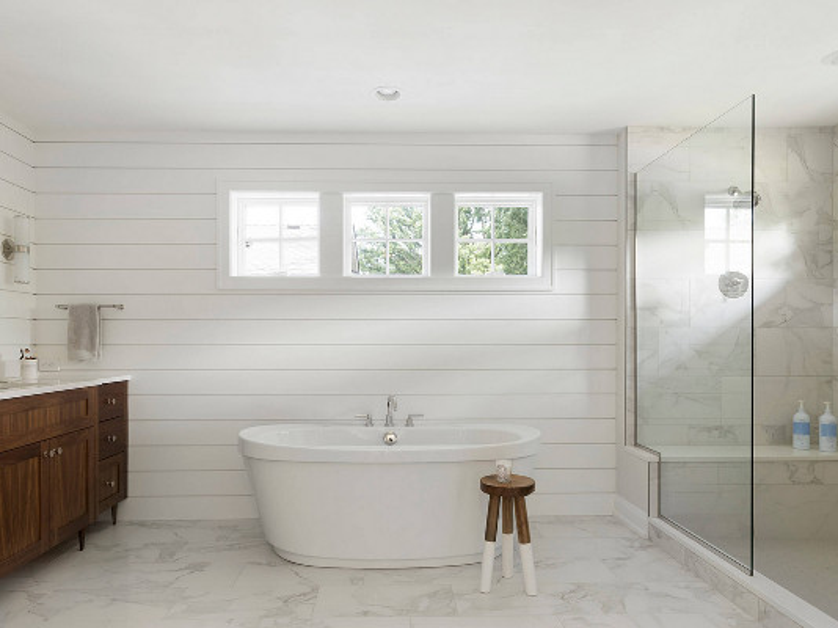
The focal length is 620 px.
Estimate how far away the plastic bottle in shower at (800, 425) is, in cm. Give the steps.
Endpoints: (801, 400), (801, 450)
Real size ≈ 28.3 cm
Size in pixels = 450 - 400 = 50 px
Distance = focal length * real size / size in pixels = 620 * 28.3 / 50 = 350.9 cm
